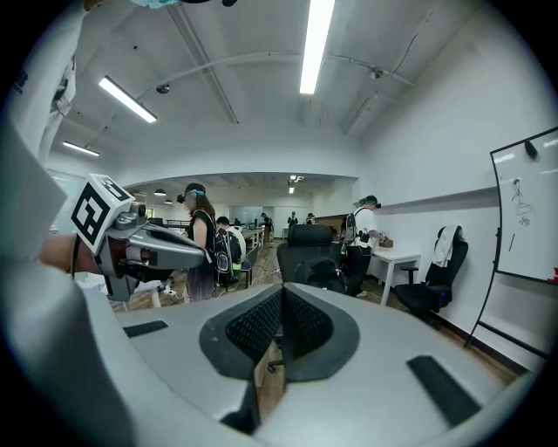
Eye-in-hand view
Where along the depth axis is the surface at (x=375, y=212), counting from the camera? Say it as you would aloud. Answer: Two hundred thirty-five centimetres.
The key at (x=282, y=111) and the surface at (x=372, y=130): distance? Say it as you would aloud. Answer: Key not found.
